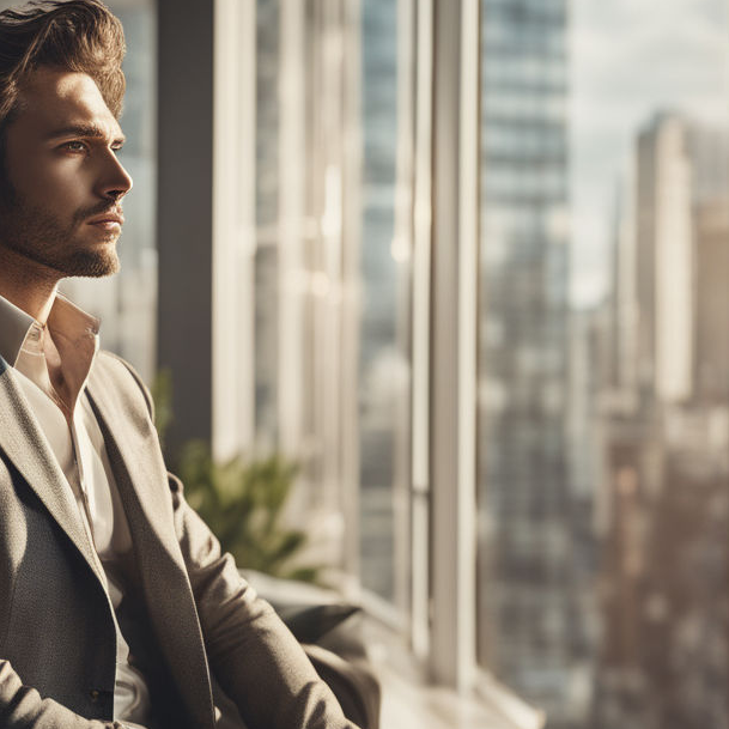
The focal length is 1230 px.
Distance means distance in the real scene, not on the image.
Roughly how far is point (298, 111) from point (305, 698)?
440 cm

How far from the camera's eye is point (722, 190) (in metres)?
2.85

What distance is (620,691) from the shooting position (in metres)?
3.46

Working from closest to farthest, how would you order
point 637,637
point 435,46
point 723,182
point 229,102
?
point 723,182, point 637,637, point 435,46, point 229,102

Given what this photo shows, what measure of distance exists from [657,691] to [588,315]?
3.40 ft

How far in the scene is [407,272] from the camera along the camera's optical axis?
461 centimetres

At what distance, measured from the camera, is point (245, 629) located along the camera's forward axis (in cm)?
163

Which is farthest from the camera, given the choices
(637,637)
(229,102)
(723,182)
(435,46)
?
(229,102)

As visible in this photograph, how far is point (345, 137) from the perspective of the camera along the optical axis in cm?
502

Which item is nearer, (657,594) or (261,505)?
(657,594)

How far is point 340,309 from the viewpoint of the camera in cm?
513

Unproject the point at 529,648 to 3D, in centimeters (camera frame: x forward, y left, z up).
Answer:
(391, -52, -89)

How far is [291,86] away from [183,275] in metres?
1.10

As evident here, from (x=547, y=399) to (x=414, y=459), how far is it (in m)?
0.87

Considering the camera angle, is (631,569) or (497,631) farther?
(497,631)

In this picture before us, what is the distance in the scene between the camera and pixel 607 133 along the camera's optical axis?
3.40 m

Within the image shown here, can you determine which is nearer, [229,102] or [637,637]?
[637,637]

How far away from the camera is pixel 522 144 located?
3874 mm

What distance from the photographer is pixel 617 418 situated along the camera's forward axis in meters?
3.42

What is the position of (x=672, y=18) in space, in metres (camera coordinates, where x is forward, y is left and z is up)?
(3.12, -0.77, 0.87)

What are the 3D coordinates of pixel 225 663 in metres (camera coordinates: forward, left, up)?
(1.62, 0.18, -0.39)

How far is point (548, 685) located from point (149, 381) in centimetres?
261

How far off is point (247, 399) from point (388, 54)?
2.33 m
